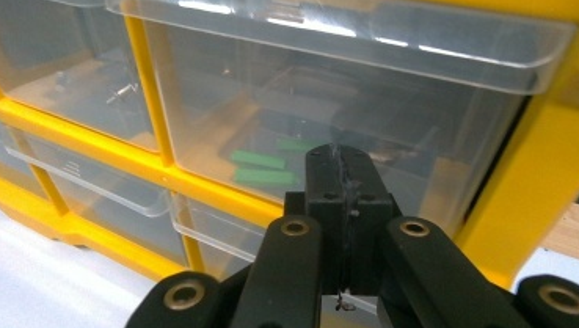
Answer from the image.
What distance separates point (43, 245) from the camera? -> about 0.261 m
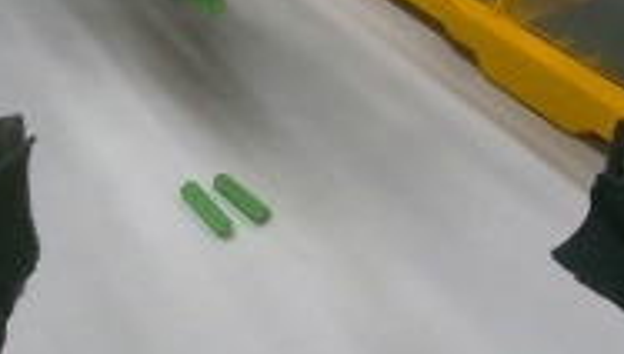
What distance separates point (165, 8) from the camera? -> about 0.351 m
